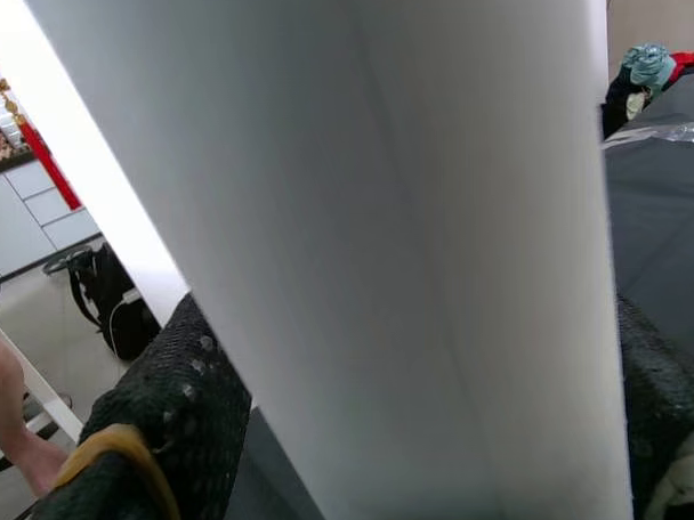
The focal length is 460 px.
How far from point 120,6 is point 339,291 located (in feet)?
0.123

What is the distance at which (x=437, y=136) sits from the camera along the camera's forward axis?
0.155 feet

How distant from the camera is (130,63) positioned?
0.158ft

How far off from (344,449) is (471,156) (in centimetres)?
4.0

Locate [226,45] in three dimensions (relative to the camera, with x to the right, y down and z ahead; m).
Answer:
(-0.012, -0.021, 0.045)

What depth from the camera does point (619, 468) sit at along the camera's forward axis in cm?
6.0

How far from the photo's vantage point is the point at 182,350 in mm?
67

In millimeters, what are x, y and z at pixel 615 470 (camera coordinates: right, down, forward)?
(35, 28, 60)

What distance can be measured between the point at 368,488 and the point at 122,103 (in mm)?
56

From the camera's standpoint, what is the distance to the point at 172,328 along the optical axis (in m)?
0.073

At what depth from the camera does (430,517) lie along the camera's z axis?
6.1 cm

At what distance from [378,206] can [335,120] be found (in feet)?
0.033

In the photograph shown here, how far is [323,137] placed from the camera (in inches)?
1.88

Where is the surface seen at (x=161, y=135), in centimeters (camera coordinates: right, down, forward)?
(-2.0, -1.4, 5.0)

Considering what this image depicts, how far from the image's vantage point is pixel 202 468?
0.205 feet

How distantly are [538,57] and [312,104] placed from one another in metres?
0.024

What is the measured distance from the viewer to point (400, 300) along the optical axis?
5.4 cm
